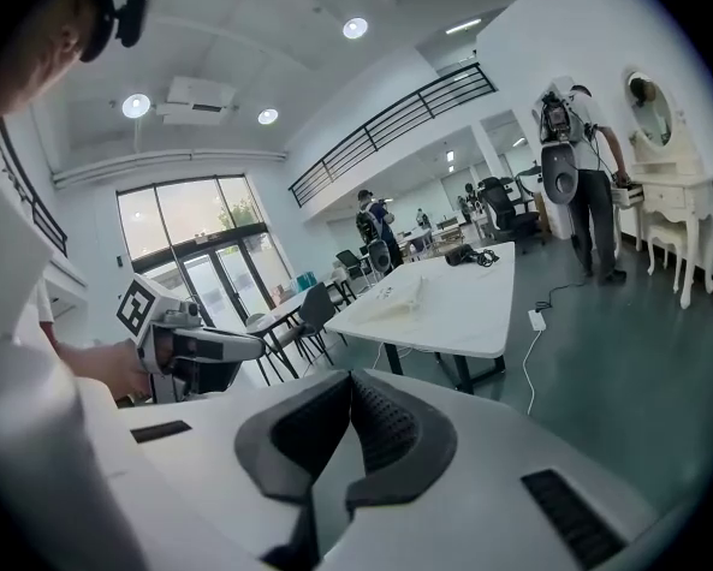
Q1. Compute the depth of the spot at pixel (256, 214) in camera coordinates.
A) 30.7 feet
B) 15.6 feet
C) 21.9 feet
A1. B

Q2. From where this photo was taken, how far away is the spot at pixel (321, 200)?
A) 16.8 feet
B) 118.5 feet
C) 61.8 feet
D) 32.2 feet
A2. A

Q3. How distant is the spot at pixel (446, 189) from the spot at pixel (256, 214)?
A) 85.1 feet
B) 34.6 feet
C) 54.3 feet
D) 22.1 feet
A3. D

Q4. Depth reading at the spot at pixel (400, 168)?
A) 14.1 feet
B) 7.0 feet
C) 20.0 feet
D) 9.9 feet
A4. A

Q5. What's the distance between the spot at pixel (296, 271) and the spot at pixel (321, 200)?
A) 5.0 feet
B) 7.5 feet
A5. B

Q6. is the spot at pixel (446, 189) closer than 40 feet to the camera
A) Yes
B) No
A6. A

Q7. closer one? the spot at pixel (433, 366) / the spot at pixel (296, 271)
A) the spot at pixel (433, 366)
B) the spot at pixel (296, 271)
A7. A

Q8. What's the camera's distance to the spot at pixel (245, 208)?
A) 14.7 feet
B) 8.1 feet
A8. A

